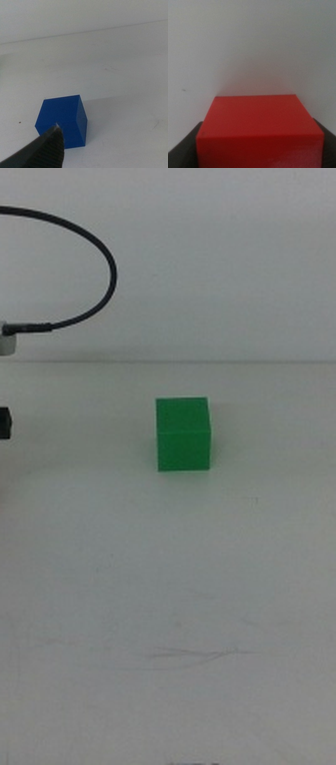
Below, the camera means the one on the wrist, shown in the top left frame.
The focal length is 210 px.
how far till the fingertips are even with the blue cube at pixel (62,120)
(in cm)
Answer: 11.9 centimetres forward.
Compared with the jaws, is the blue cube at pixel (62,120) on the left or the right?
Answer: Confirmed: left.
